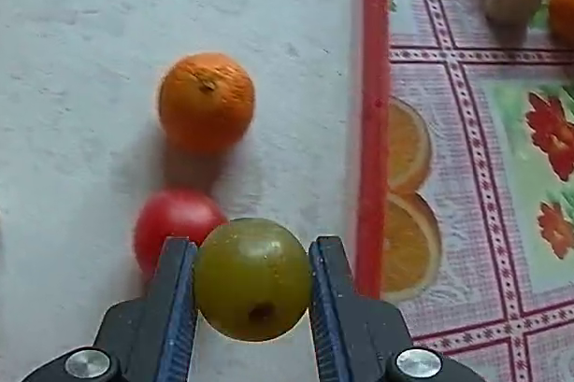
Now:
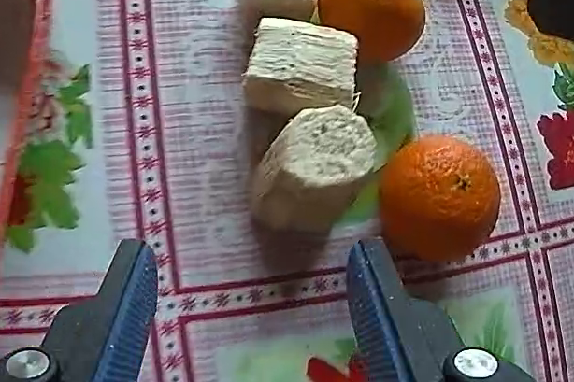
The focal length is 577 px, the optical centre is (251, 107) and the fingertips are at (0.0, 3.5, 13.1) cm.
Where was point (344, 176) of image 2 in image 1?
out of view
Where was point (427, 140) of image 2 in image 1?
out of view
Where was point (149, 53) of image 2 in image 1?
out of view
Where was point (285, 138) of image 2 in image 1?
out of view
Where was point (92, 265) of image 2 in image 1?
[407, 30]
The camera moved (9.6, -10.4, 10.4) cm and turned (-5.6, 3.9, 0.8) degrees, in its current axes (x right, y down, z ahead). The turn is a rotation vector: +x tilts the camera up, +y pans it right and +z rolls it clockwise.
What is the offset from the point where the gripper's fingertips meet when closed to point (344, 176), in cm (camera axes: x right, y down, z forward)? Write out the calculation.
Same point in image 1: out of view, so can't triangulate
Depth ~ 13.6 cm
Right of the camera = (x - centre x) * depth / focal length = (344 - 251) * 13.6 / 577 = 2.2 cm
Down from the camera = (y - centre y) * depth / focal length = (176 - 107) * 13.6 / 577 = 1.6 cm
Offset = (right, down, depth) - fingertips = (2.2, 1.6, 13.6) - (0.0, 3.5, 13.1) = (2.2, -1.9, 0.5) cm
If I closed now, would that point be between the fingertips? maybe
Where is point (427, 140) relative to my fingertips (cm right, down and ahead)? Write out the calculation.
Same point in image 1: out of view, so can't triangulate
Depth ~ 15.7 cm
Right of the camera ~ 5.0 cm
Down from the camera ~ 0.9 cm
Offset = (right, down, depth) - fingertips = (5.0, 0.9, 15.7) - (0.0, 3.5, 13.1) = (5.0, -2.6, 2.6) cm
If I closed now, would that point be between the fingertips? no
